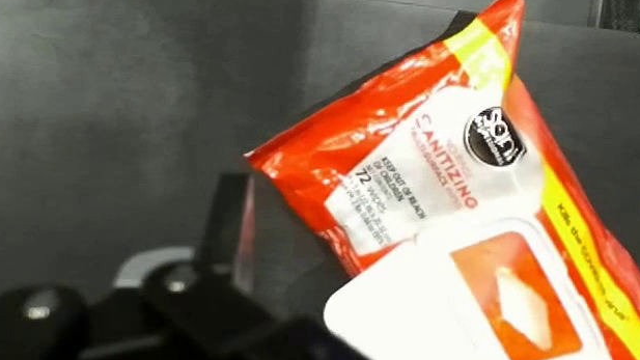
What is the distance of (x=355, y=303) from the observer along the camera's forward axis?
0.40 meters

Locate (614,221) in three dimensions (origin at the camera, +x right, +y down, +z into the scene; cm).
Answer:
(17.7, 2.4, 45.9)

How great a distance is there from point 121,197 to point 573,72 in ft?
0.88

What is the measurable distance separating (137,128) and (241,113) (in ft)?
0.19

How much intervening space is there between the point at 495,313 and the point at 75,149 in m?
0.25

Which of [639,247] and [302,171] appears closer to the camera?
[302,171]

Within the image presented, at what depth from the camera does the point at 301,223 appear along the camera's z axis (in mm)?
438

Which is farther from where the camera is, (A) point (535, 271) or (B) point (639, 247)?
(B) point (639, 247)

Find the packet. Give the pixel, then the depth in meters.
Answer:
(456, 163), 0.390 meters

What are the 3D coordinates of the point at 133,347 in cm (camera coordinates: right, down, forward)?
(-2.7, 2.4, 11.1)

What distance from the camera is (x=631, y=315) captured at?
0.43 meters

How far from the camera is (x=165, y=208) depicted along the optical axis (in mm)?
432

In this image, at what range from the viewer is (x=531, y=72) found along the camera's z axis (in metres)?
0.44

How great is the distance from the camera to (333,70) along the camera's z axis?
0.42 metres

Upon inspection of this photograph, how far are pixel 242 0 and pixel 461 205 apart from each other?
0.535ft

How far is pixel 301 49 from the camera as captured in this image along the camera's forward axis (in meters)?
0.42

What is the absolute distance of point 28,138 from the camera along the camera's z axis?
41.9 cm

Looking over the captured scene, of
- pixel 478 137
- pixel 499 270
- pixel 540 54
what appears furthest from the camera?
pixel 540 54
